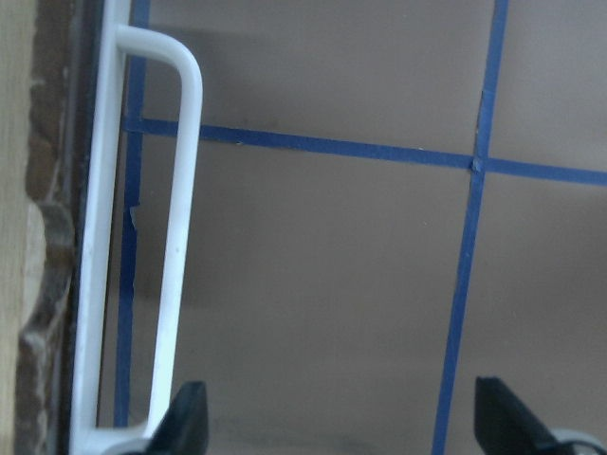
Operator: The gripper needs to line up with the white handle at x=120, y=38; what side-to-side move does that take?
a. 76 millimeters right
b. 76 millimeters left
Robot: b.
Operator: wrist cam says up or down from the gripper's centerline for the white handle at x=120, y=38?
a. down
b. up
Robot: b.
